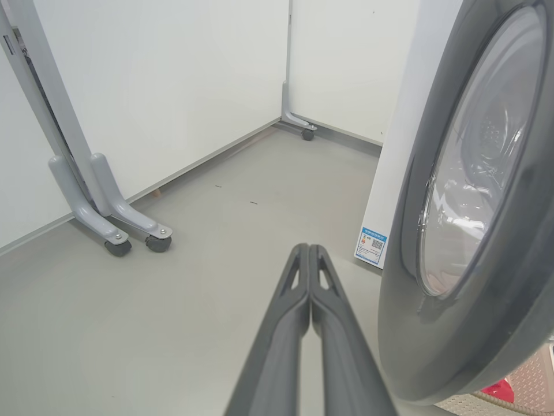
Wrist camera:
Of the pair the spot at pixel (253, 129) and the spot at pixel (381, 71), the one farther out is the spot at pixel (253, 129).
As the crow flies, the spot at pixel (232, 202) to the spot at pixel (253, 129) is 48.1 cm.
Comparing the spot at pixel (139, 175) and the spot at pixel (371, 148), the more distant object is the spot at pixel (371, 148).
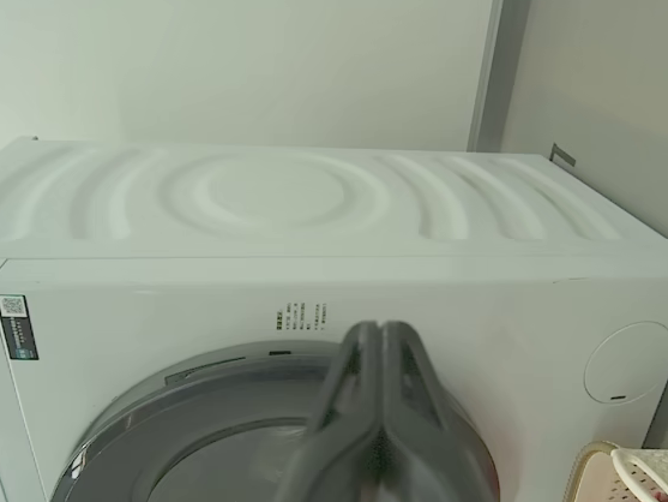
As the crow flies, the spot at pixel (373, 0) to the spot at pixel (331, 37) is 9.3 cm.
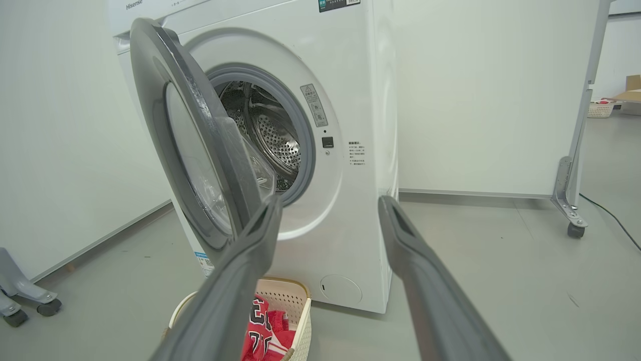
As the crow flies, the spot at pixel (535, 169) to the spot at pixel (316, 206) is 91.2 cm.
